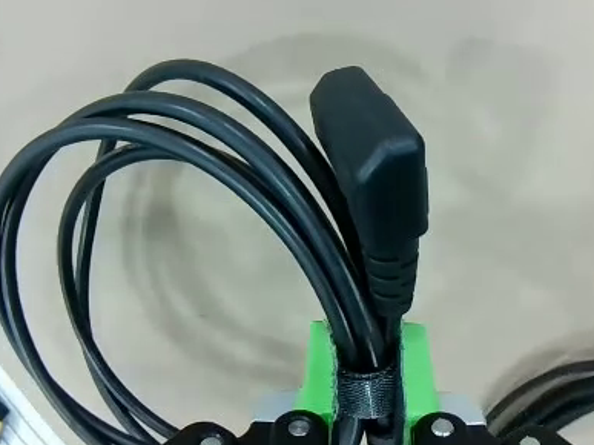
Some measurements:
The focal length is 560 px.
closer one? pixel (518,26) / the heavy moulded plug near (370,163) the heavy moulded plug near (370,163)
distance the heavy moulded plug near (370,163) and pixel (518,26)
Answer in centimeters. around 13.6 centimeters
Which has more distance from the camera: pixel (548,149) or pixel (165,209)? pixel (165,209)
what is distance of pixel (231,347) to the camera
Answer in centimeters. around 25.4 centimeters
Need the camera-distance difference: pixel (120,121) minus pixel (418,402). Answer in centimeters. around 3.0 centimeters
